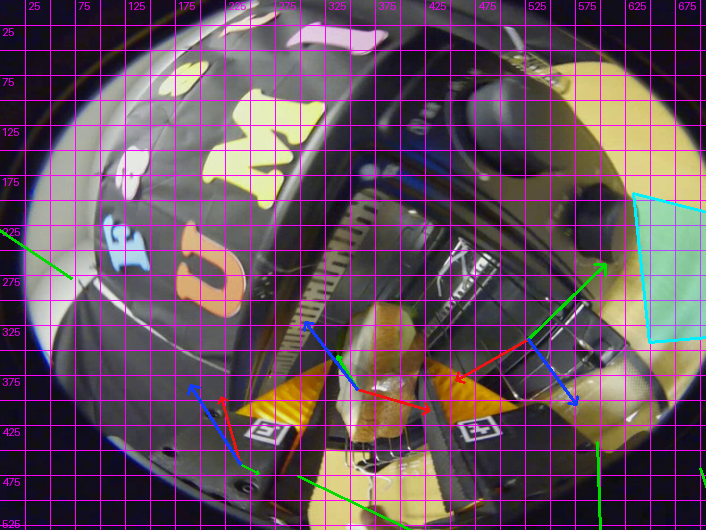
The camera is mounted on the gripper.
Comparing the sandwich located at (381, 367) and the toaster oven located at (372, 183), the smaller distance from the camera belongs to the toaster oven.
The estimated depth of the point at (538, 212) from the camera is 0.06 m.
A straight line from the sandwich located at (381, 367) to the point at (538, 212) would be 0.11 m long.
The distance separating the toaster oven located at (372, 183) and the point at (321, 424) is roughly 0.10 m.
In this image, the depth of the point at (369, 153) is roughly 0.06 m.
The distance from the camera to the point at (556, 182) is 0.06 m.
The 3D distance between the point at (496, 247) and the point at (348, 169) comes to 0.06 m.
